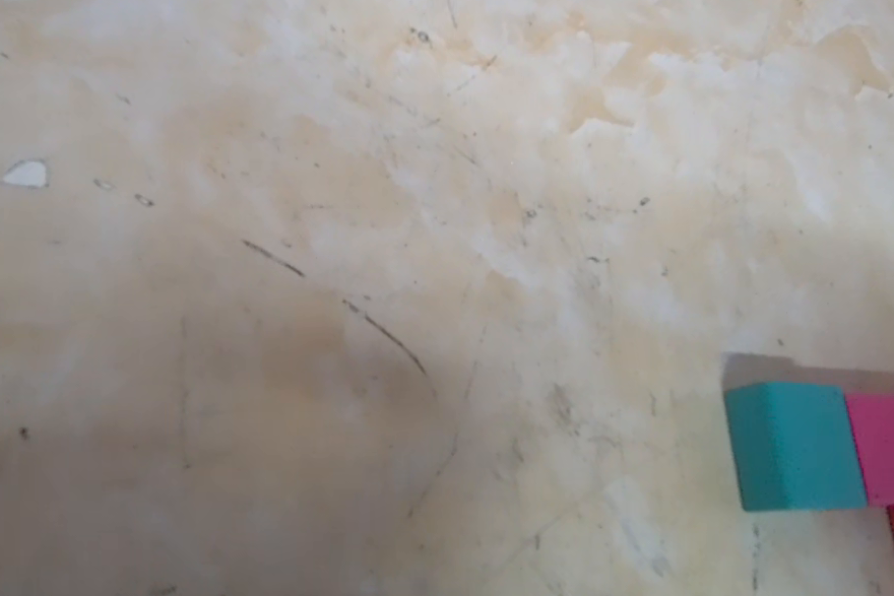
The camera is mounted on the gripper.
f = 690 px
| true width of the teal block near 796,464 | 0.03 m |
